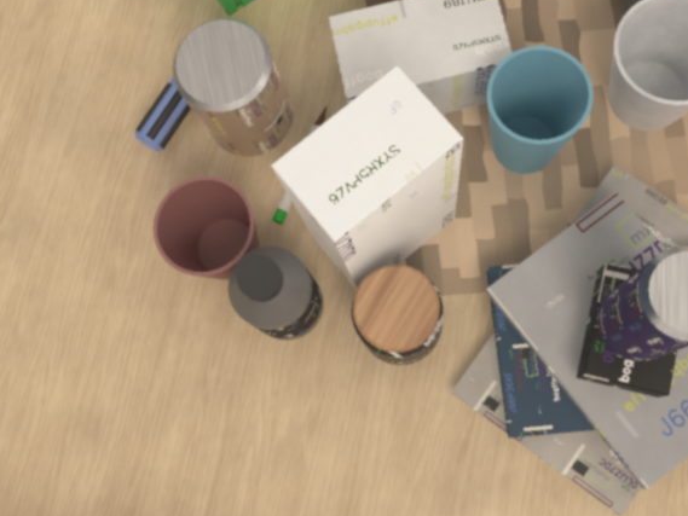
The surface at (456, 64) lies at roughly 64.7 cm from the camera.
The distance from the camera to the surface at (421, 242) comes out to 68.5 cm.
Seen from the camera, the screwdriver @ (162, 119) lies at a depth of 71.3 cm.
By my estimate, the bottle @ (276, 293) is 58.5 cm from the camera.
